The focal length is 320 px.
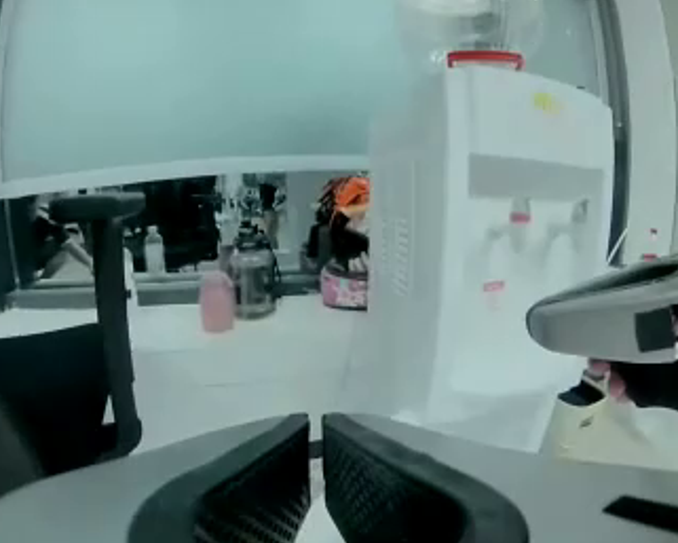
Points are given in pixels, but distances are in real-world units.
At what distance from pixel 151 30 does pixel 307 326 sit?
3.167 feet

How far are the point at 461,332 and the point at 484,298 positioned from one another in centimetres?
5.3

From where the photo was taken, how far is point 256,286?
0.772m

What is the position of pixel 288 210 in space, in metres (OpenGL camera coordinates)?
(-0.161, 0.197, -1.002)

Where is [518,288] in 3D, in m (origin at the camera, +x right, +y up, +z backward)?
(0.246, -0.024, -0.414)

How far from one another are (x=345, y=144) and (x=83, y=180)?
2.647ft

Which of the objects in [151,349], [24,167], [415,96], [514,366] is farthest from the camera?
[24,167]

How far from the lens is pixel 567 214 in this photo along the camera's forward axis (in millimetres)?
409

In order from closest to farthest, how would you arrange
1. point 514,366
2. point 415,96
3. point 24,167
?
point 415,96, point 514,366, point 24,167

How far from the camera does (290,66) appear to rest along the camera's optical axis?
85.2cm

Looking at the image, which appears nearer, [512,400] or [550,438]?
[512,400]

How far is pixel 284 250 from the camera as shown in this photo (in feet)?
3.391

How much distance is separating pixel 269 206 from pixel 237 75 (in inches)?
16.24

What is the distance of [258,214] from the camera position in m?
0.981

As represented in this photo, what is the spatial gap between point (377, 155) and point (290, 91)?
1.723 ft

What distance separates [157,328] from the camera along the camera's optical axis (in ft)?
2.281

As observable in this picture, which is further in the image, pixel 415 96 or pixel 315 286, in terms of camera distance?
pixel 315 286

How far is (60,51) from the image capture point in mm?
633

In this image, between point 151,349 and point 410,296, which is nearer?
point 410,296

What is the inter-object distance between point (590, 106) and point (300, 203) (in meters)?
0.809

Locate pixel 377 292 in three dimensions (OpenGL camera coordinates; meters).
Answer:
(0.069, -0.038, -0.577)

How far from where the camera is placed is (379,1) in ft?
2.846

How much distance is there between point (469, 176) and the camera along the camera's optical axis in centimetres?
34.5
